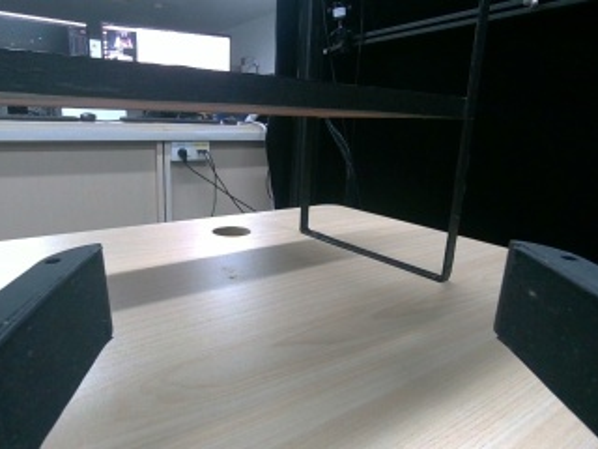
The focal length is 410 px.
1. Can you tell me which is farther away, point (178, 350) or point (512, 21)?
Point (512, 21)
2. Can you tell me which is farther away, point (40, 30) or point (492, 302)?
Point (40, 30)
3. Can you tell me which is farther away, point (17, 156) or point (64, 384)?
Point (17, 156)
